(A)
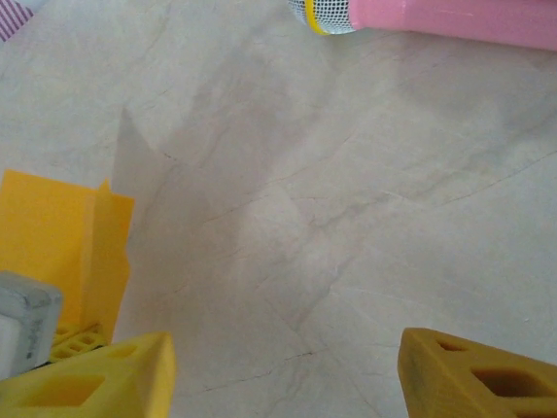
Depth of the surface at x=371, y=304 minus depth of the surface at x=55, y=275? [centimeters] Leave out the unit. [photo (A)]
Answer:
-3.8
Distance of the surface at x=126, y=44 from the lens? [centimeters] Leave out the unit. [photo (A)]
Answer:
37.4
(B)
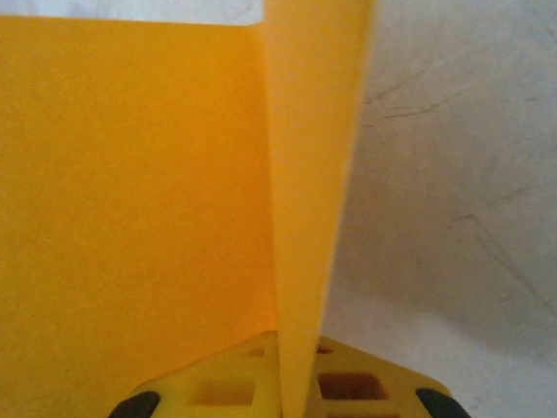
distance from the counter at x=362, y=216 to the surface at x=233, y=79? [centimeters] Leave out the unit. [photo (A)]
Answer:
15.0
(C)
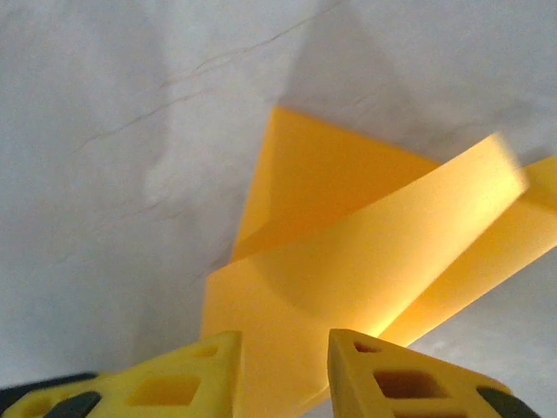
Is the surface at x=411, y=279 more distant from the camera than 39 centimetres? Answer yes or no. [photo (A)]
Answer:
no
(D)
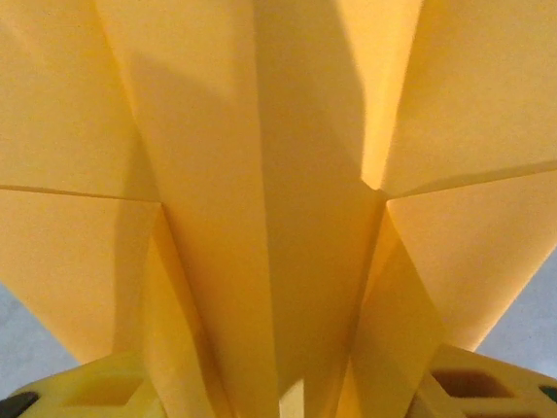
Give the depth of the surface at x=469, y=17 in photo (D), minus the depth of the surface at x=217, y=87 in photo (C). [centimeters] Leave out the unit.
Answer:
-5.4
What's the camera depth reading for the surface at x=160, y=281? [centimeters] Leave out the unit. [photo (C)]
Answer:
15.1
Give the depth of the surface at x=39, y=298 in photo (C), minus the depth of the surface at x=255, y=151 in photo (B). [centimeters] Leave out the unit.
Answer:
11.9
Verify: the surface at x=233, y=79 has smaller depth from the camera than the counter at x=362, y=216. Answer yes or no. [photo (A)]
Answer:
no
